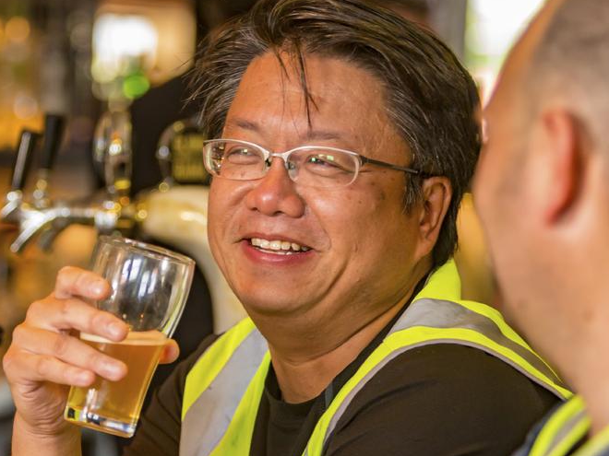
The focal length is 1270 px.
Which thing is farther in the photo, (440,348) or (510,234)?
(440,348)

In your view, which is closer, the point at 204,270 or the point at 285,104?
the point at 285,104

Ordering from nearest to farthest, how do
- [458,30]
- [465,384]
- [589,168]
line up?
[589,168] < [465,384] < [458,30]

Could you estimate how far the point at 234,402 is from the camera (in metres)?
1.77

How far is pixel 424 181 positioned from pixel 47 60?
3217 millimetres

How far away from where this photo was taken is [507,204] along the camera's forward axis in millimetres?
874

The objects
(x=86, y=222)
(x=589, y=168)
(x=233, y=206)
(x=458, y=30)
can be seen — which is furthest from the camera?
(x=458, y=30)

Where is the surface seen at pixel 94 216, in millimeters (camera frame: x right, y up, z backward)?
(-332, 19, -2004)

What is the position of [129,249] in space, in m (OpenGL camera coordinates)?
(-0.20, -0.02, -1.42)

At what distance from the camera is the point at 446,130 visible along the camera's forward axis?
1655mm

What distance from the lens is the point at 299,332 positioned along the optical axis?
160 cm

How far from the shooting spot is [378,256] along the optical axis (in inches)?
62.7

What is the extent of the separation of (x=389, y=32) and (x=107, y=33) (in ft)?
11.3

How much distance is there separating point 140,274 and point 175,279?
0.13 feet

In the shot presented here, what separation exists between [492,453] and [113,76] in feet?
12.1

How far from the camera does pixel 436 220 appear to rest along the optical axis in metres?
1.68

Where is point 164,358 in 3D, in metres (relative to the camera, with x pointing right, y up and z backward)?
(-0.16, -0.15, -1.48)

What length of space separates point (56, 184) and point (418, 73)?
348 centimetres

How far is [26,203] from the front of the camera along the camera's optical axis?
199 cm

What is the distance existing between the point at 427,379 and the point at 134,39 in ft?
12.4

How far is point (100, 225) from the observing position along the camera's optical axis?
2006 millimetres

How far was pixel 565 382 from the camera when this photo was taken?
1.64 m
